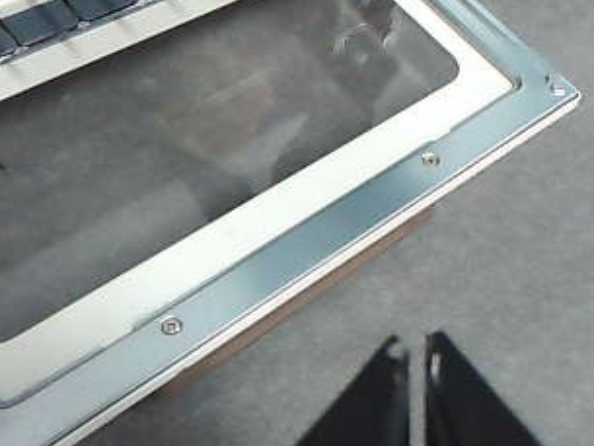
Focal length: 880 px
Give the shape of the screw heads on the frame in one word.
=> round
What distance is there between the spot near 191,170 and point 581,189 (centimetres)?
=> approximately 18.2 centimeters
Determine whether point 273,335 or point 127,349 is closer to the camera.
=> point 127,349
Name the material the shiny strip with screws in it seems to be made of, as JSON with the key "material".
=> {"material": "metal"}
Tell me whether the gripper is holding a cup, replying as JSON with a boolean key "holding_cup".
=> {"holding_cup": false}
